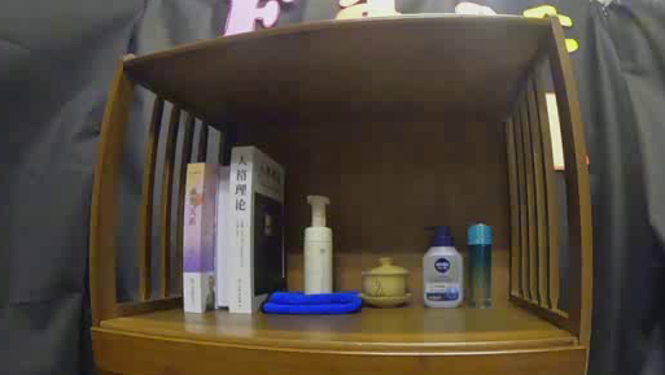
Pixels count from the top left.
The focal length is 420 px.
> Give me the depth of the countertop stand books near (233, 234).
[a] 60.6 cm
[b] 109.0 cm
a
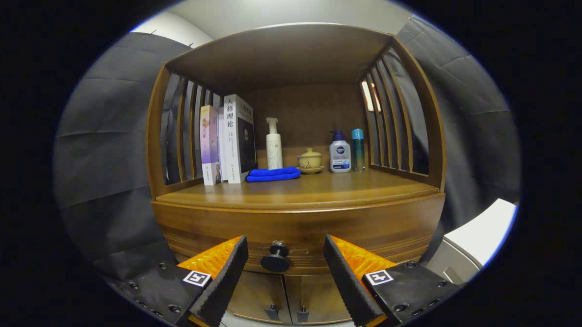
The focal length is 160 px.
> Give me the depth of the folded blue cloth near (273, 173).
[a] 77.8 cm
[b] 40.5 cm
b
